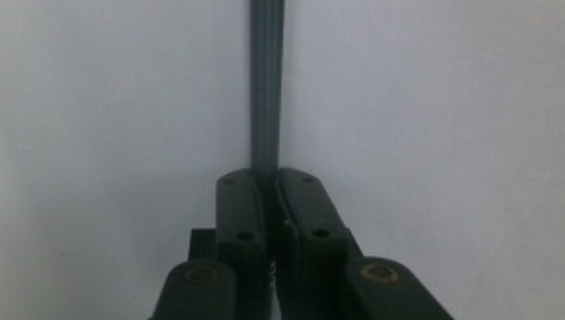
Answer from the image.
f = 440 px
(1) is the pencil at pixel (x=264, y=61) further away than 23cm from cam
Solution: No
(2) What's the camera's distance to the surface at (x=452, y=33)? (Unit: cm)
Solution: Its depth is about 10.9cm.
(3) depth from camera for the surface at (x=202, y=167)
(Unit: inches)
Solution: 4.2in or so.
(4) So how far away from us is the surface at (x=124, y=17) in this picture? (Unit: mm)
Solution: Estimated at 100mm.
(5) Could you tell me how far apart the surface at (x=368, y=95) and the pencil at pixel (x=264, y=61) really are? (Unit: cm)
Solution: ~2.7cm
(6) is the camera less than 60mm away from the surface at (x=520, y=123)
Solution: No
